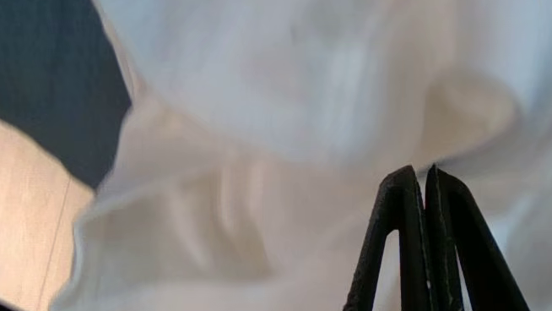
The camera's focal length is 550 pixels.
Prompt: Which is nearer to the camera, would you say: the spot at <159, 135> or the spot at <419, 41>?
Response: the spot at <419, 41>

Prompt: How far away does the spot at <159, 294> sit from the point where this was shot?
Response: about 20.6 cm

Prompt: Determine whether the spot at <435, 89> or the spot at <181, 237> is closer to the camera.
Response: the spot at <435, 89>

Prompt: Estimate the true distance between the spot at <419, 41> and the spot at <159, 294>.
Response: about 13.0 cm

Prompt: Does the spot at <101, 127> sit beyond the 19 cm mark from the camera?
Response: yep

